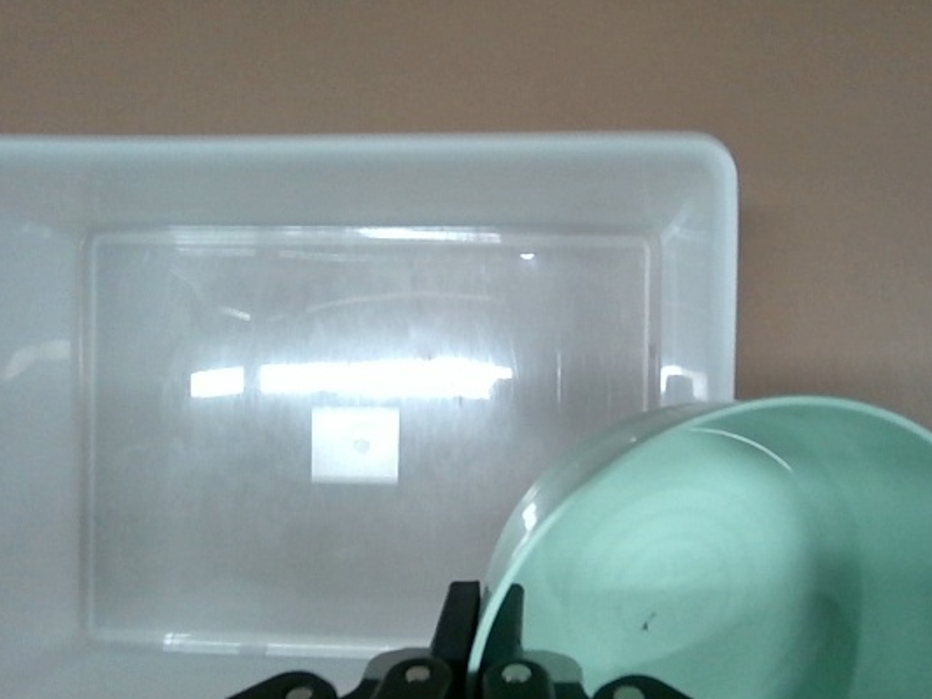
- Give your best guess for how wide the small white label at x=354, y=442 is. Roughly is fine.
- 4 centimeters, roughly.
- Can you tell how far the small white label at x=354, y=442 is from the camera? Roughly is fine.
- It's about 34 centimeters away.
